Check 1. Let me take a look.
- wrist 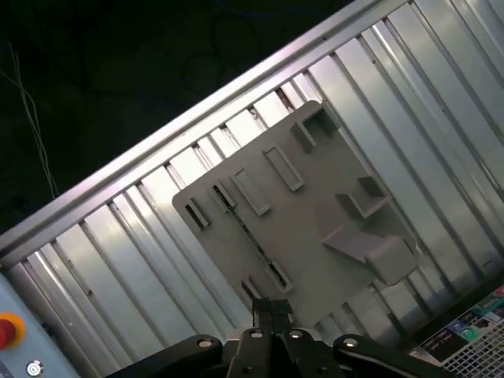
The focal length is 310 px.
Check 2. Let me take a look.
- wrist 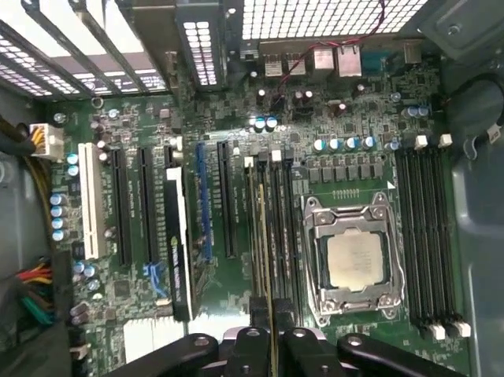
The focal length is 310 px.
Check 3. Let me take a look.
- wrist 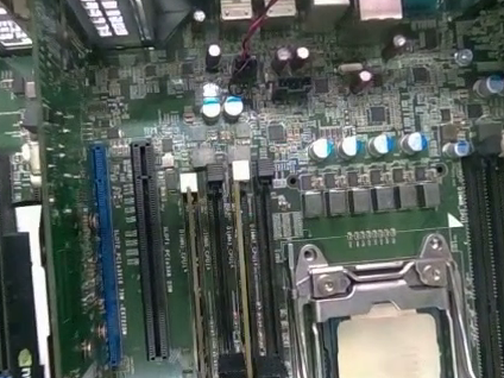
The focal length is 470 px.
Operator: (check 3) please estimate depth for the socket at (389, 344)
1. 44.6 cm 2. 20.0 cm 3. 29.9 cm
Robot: 2
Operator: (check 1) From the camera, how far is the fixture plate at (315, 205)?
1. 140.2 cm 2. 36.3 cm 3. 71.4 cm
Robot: 2
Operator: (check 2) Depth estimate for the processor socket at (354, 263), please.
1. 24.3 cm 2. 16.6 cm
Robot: 1
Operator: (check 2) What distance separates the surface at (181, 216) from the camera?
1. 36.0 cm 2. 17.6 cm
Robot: 2
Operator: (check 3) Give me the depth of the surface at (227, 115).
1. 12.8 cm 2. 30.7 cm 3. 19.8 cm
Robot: 3
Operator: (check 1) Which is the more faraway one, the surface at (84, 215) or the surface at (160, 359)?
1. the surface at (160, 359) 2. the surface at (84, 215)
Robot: 2
